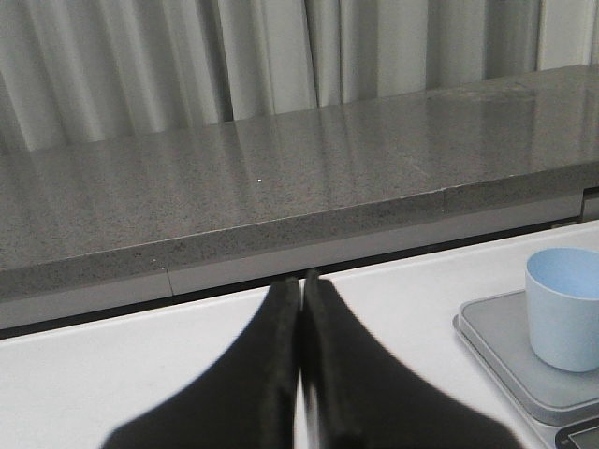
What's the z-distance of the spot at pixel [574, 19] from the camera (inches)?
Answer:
46.6 inches.
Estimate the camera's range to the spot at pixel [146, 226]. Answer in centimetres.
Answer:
60.5 centimetres.
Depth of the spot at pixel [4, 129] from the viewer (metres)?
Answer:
1.063 metres.
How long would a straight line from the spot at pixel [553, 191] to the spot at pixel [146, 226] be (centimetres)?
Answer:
55.0 centimetres.
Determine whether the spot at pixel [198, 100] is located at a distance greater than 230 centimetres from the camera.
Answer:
No.
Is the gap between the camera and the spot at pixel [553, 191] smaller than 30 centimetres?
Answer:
No.
